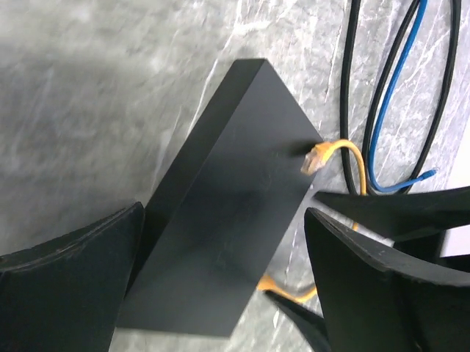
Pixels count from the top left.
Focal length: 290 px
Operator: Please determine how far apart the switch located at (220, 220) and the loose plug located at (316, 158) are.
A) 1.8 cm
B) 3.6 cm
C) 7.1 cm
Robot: C) 7.1 cm
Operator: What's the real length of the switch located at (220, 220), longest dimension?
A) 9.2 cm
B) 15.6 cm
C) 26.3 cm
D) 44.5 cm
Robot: B) 15.6 cm
